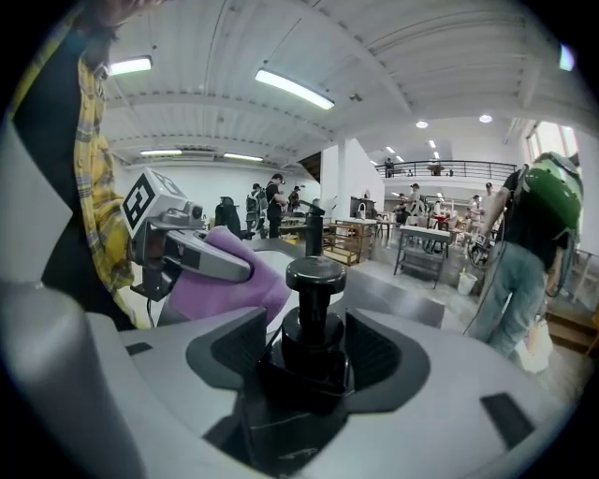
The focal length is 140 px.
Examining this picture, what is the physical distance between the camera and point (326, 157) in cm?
367.7

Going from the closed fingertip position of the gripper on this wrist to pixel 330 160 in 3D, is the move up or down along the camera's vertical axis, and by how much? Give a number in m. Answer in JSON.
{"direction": "up", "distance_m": 2.355}

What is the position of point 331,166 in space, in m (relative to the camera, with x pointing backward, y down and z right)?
(-3.784, -2.117, 0.831)

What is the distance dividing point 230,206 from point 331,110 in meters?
2.662

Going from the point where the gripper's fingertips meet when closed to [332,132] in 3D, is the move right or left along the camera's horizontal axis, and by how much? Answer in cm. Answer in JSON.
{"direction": "right", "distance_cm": 73.4}

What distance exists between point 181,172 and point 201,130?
7.135ft

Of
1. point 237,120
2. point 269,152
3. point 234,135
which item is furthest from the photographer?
point 269,152

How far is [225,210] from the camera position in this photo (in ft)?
7.491

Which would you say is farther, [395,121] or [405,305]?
[395,121]

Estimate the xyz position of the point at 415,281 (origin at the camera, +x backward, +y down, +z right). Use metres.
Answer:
(-1.792, 0.625, 1.711)

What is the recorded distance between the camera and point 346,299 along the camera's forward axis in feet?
0.914

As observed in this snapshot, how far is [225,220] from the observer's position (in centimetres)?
230.0

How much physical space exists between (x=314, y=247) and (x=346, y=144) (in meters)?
3.299

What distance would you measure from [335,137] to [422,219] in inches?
110.04

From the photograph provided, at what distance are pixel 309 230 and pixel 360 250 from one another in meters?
2.370

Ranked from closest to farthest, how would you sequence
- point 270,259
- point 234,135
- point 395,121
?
point 270,259
point 395,121
point 234,135

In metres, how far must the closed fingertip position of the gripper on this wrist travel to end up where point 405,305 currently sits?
0.272

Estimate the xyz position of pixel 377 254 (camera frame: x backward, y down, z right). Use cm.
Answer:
(-268.4, 29.9, 151.8)

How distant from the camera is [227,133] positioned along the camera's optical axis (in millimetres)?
2864

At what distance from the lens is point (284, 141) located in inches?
141.55

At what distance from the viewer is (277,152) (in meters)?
4.169

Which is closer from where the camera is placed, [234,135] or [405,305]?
[405,305]

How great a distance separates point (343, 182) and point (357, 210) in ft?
2.628

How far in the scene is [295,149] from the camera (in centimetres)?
418.0

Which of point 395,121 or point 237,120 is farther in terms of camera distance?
point 237,120

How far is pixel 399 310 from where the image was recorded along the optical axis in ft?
0.758

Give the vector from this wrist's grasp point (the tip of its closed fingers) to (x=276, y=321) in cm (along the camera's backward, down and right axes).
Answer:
(-11.0, 8.3, -3.7)
